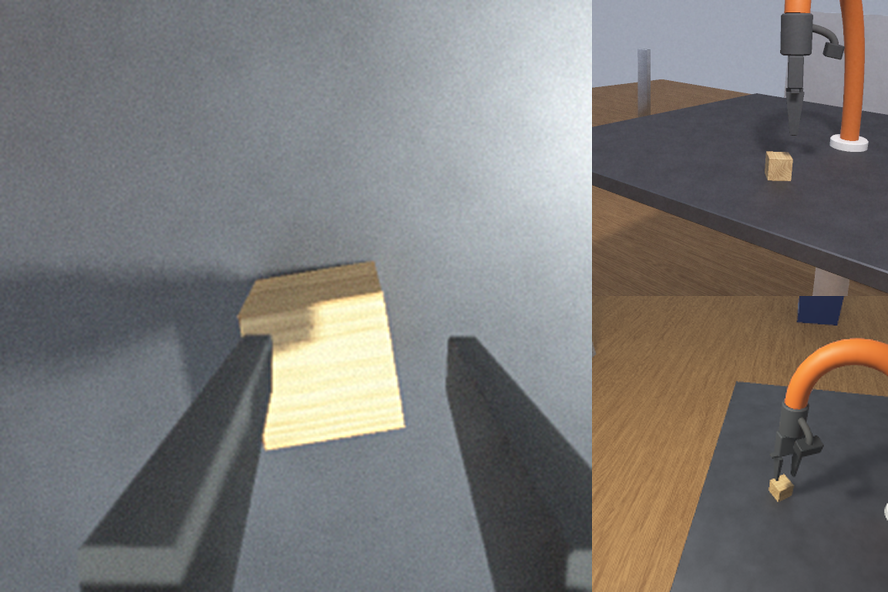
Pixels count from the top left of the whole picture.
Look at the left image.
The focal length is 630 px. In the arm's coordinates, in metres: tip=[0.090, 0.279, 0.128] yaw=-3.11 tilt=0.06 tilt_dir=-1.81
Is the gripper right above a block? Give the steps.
Block: pixel (326, 354)
Spot straight below the gripper: (354, 302)
Offset right in the picture: about -0.009 m
Offset up in the picture: about -0.016 m
Picture right, in the arm's axes = (cos(yaw), sin(yaw)) = (cos(-3.11), sin(-3.11)) = (-1.000, -0.032)
Picture up, in the arm's axes = (-sin(yaw), cos(yaw)) = (0.032, -1.000)
Move = offset right * picture right + offset up * picture up = -0.009 * (-1.000, -0.032) + (-0.016) * (0.032, -1.000) = (0.008, 0.016) m
Target = tip + move = (0.090, 0.279) + (0.008, 0.016) = (0.098, 0.295) m
Distance to move = sqrt(0.008^2 + 0.016^2) = 0.018 m
Lined up (within 0.02 m)? 0.018 < 0.02, so yes
